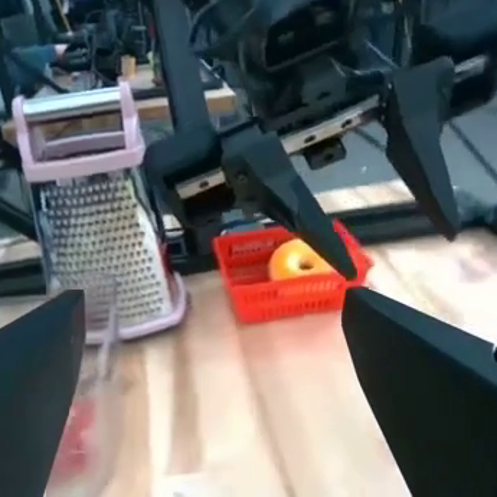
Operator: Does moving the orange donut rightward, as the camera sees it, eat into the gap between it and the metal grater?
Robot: No
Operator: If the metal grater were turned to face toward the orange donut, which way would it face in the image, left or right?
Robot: Right
